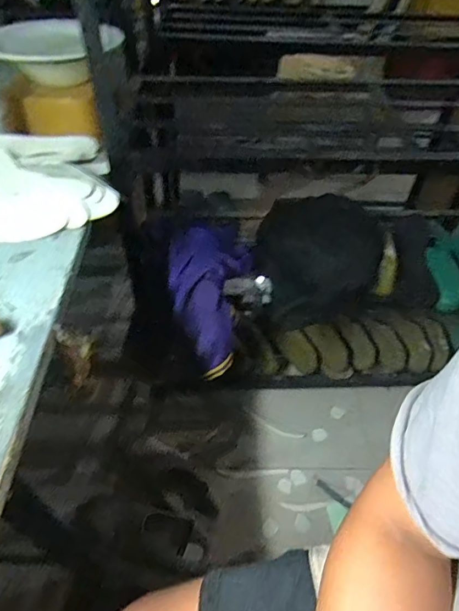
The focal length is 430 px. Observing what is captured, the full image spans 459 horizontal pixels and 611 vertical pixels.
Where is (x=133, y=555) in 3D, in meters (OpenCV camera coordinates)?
(-0.191, 0.500, 0.842)

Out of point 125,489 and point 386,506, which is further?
point 125,489

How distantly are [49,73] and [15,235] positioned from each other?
31.6cm

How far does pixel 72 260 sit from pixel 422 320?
89.9cm

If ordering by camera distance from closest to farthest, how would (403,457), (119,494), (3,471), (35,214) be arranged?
1. (403,457)
2. (3,471)
3. (35,214)
4. (119,494)

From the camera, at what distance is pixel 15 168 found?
613 mm

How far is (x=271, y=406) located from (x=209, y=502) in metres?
0.279

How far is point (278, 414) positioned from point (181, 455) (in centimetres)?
26.1

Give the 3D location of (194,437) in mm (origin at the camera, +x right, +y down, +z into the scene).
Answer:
(-83, 317, 1017)

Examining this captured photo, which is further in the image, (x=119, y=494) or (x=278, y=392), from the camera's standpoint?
(x=278, y=392)

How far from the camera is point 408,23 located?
1120 mm

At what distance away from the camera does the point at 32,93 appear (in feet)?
2.350

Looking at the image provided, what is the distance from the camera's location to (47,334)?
459 millimetres

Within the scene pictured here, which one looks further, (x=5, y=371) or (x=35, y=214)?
(x=35, y=214)

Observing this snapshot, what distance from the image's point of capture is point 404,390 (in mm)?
1084

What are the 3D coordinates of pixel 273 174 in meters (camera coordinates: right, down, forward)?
(0.099, -0.291, 0.968)

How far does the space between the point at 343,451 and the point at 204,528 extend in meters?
0.377

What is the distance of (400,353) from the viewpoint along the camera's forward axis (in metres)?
1.092

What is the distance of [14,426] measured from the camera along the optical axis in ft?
1.258

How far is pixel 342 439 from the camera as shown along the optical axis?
1.046 m

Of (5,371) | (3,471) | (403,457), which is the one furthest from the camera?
(5,371)

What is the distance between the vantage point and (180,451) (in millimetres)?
982

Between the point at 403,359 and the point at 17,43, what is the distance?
103.7 centimetres
